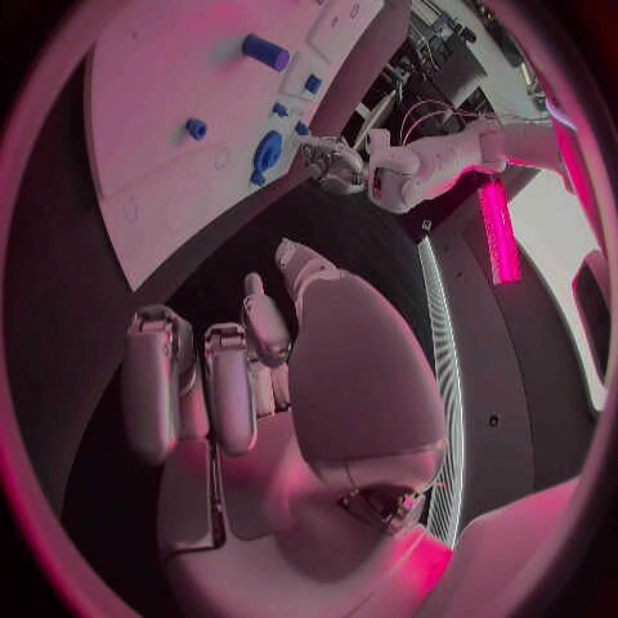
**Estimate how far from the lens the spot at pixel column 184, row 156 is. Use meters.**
0.114 meters

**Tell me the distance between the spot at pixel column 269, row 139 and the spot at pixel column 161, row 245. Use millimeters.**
190 millimeters

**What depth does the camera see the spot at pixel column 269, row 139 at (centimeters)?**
20.9 centimeters

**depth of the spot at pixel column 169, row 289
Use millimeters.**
230 millimeters

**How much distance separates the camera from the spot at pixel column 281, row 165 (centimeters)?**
33.0 centimeters

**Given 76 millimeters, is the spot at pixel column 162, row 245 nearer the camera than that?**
Nope

